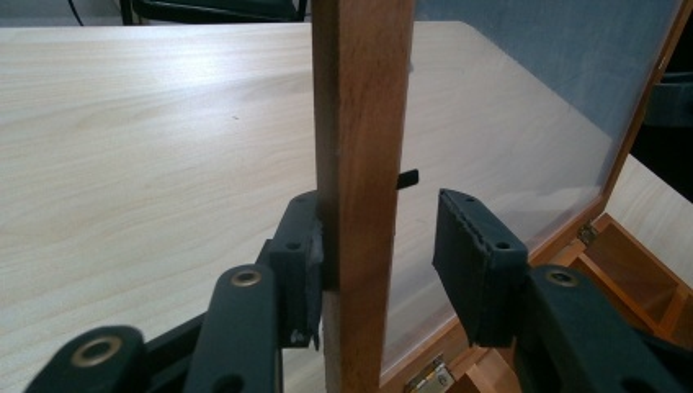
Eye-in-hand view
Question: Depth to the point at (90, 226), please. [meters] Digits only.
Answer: 0.194

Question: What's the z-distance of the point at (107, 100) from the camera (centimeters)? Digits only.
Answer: 25.1

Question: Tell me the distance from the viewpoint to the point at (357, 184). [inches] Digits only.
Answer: 2.8

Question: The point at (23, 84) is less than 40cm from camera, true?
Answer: Yes.

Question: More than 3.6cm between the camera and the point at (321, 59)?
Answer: Yes.

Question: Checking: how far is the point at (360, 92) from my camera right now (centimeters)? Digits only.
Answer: 6.3

